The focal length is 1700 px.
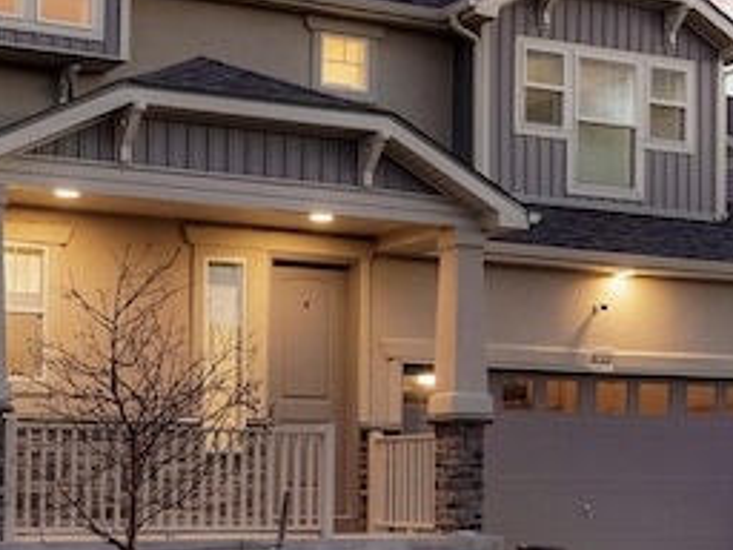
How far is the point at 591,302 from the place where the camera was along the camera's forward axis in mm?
17360

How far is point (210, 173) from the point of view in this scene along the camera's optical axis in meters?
13.9

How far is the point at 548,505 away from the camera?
16904mm

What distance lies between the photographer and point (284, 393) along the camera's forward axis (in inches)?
631

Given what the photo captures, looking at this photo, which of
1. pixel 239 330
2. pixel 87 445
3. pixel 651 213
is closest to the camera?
pixel 87 445

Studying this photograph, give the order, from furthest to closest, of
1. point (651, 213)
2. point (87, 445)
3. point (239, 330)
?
point (651, 213)
point (239, 330)
point (87, 445)

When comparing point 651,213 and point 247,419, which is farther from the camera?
point 651,213

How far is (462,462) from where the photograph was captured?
14827 mm

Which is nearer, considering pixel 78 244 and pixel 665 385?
pixel 78 244

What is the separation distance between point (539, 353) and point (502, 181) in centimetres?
195

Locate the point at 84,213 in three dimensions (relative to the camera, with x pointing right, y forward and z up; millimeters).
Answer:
(-2528, 15097, 551)

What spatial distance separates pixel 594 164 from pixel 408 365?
141 inches

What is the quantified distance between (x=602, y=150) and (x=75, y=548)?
26.8 ft

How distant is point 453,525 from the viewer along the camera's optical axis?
14.7 meters

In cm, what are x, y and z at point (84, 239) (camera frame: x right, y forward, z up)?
(-253, 1512, 32)

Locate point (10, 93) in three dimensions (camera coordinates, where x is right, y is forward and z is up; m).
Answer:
(-3.29, 15.47, 1.68)

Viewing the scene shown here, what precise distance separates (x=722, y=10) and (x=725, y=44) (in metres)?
0.40

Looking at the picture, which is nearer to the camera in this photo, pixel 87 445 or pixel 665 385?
pixel 87 445

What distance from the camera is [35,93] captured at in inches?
613

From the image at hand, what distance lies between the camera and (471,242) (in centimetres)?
1512

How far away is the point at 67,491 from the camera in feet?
41.2

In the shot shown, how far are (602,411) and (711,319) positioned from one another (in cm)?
166

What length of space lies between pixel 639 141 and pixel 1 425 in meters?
8.60
